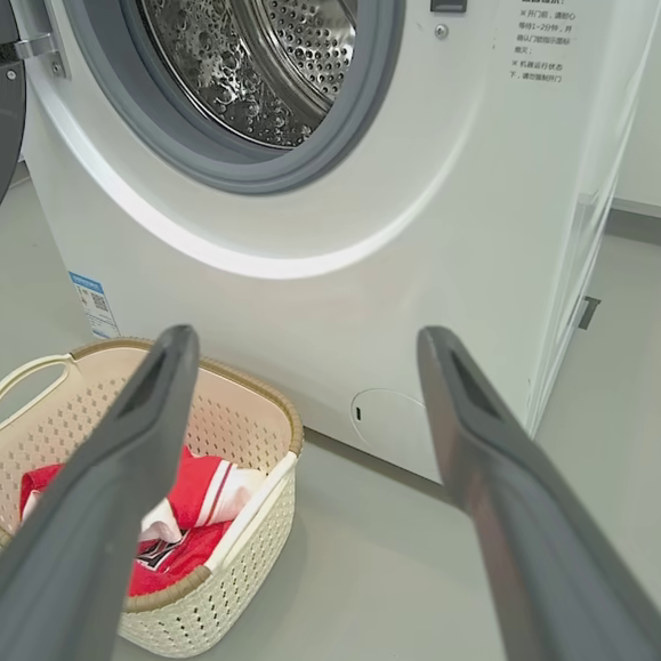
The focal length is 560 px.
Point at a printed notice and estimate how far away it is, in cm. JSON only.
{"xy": [542, 22], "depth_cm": 29.5}
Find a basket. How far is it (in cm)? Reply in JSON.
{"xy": [243, 427], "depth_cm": 53.7}
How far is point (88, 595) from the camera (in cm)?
6.5
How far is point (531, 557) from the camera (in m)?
0.067
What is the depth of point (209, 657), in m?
0.473
